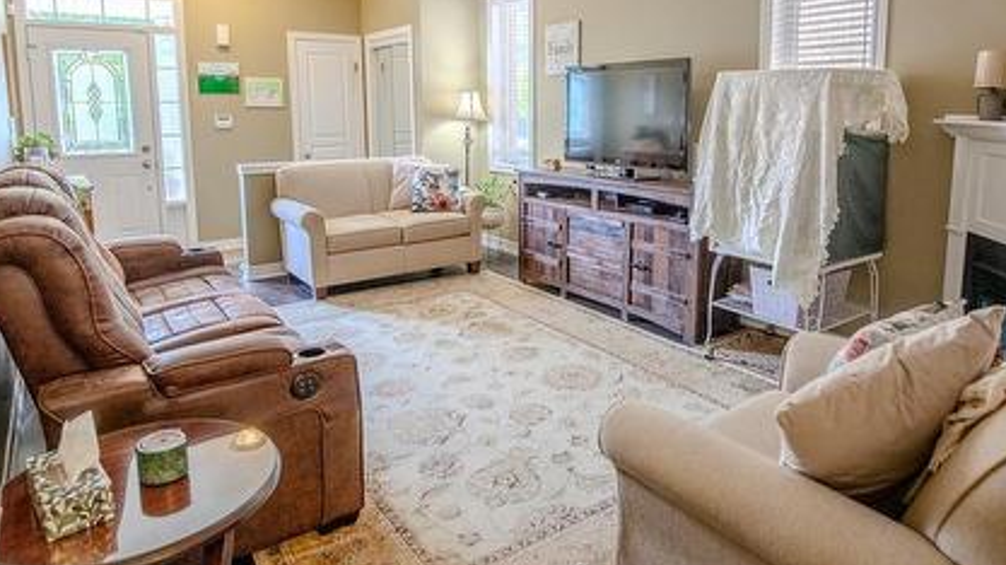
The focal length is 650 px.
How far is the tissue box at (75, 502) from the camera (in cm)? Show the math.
Edge pixels: (50, 452), (75, 534)
Actual size ≈ 16.2 cm
Apparent size = sqrt((75 - 50)^2 + (534 - 452)^2) = 86 px
Depth = focal length * actual size / apparent size = 650 * 16.2 / 86 = 122.4 cm
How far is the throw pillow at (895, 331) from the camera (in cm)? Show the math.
Edge pixels: (832, 359), (964, 301)
Actual size ≈ 35.2 cm
Apparent size = sqrt((964 - 832)^2 + (359 - 301)^2) = 144 px
Depth = focal length * actual size / apparent size = 650 * 35.2 / 144 = 158.9 cm
